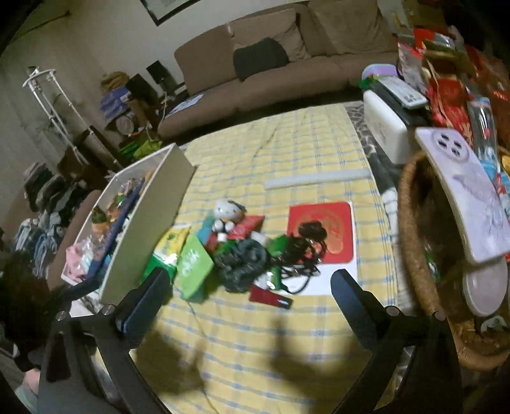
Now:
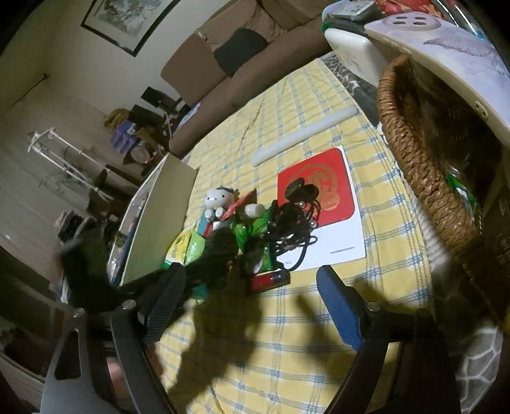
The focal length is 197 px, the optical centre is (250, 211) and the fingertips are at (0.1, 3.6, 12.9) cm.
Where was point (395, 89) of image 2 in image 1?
[413, 181]
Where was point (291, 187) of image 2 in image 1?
[307, 226]
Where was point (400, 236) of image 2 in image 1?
[382, 284]
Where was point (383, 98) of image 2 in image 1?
[403, 189]
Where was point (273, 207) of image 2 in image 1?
[288, 238]
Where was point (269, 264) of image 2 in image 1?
[275, 285]
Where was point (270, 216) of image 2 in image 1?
[286, 246]
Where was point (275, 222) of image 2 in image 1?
[289, 252]
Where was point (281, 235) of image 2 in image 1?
[291, 264]
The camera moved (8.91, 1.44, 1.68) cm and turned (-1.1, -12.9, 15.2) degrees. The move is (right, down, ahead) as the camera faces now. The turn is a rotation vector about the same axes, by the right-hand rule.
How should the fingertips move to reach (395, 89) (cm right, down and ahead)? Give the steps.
Same point in image 1: (413, 181)
Lens distortion: too large to triangulate
Depth ≈ 11.6 cm
Right of the camera ≈ 13.3 cm
Down from the camera ≈ -11.2 cm
Offset = (right, down, depth) - fingertips = (13.3, -11.2, 11.6) - (0.1, 3.6, 12.9) = (13.2, -14.8, -1.3) cm
Would closing now pinch that exact spot? no
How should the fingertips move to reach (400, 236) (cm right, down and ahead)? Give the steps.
Same point in image 1: (382, 284)
Lens distortion: too large to triangulate
Depth ≈ 12.8 cm
Right of the camera ≈ 12.5 cm
Down from the camera ≈ 2.1 cm
Offset = (right, down, depth) - fingertips = (12.5, 2.1, 12.8) - (0.1, 3.6, 12.9) = (12.4, -1.5, -0.1) cm
Would closing now pinch that exact spot? no
